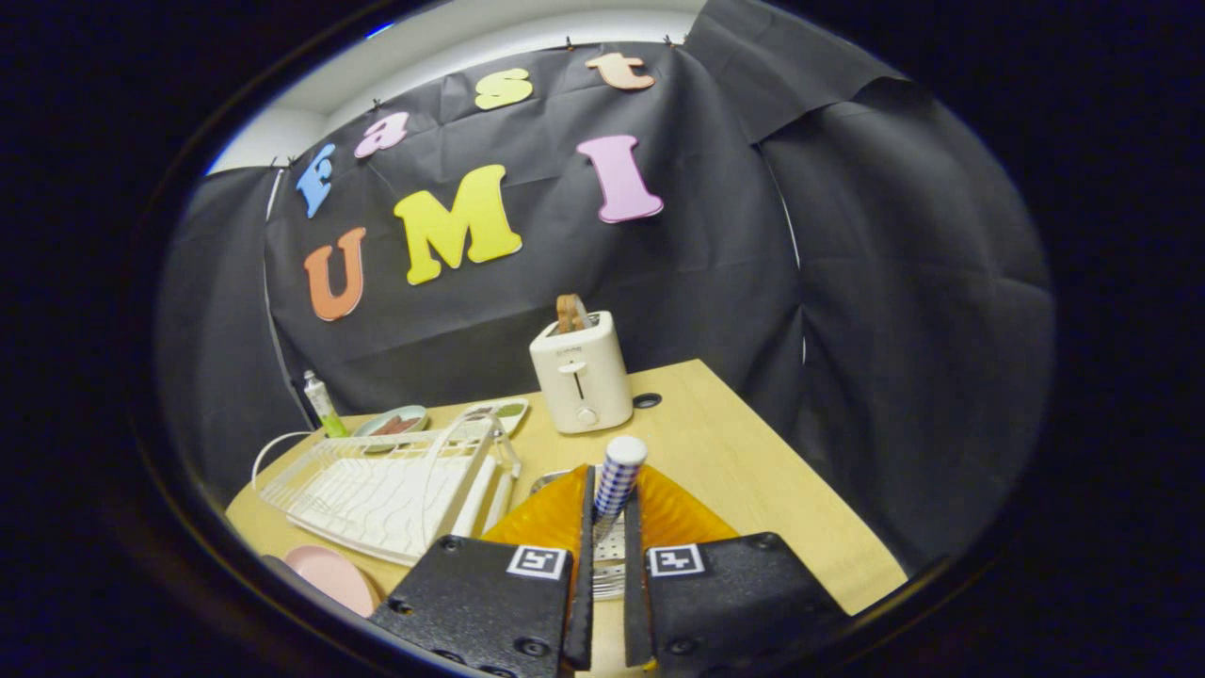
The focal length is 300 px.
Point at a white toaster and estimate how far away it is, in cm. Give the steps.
Position in the image: (575, 356)
Edges: (541, 386), (623, 363)
Size in the image = √((623 - 541)² + (386 - 363)²) = 85 px
Real size ≈ 11.7 cm
Distance = focal length × real size / size in the image = 300 × 11.7 / 85 = 41.3 cm
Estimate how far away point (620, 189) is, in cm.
64.5
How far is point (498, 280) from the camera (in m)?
0.69
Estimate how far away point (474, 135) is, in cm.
57.4
